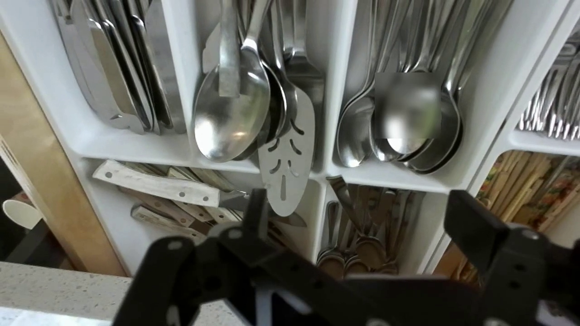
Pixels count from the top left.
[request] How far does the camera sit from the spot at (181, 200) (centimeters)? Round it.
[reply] approximately 33cm
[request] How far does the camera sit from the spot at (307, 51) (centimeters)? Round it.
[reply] approximately 26cm
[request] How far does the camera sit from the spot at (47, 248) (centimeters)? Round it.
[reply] approximately 34cm
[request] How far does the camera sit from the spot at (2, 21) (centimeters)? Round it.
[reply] approximately 23cm
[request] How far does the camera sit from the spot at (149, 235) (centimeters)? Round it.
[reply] approximately 44cm
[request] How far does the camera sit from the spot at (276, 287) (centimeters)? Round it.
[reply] approximately 9cm
